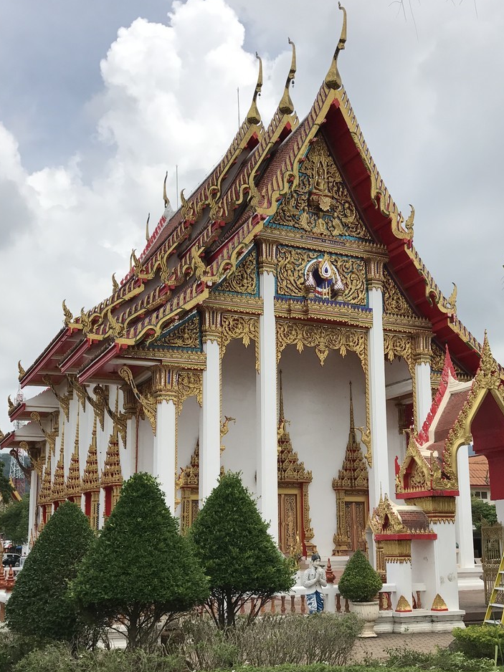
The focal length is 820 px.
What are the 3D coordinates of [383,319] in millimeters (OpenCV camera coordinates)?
(2759, -334, 17190)

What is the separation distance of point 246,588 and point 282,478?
8.37m

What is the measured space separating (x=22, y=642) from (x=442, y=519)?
7065mm

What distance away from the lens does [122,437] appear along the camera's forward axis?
16275 millimetres

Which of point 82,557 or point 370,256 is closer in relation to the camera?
point 82,557

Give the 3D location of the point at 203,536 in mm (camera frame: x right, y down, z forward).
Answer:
(-533, 2224, 8994)

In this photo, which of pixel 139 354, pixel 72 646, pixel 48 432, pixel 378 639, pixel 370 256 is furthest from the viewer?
pixel 48 432

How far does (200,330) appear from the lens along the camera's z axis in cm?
1543

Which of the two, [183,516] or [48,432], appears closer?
[183,516]

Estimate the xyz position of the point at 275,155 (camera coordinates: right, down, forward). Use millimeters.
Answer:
(512, -3819, 17824)

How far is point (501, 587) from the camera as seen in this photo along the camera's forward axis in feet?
39.2

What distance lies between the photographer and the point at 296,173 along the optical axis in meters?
16.0

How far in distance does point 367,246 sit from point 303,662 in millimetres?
11343

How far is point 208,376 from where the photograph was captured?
15.1 metres

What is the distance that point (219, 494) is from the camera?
9258mm

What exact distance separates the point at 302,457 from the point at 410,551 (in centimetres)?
516

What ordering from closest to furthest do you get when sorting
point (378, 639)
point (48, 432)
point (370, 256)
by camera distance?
1. point (378, 639)
2. point (370, 256)
3. point (48, 432)

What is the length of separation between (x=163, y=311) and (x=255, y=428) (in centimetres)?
391

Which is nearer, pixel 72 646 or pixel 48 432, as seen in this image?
pixel 72 646

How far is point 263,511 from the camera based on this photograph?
14.9m

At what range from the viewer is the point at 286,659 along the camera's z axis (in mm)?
6851

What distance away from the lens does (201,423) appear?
49.9 ft

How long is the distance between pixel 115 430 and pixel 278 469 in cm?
345
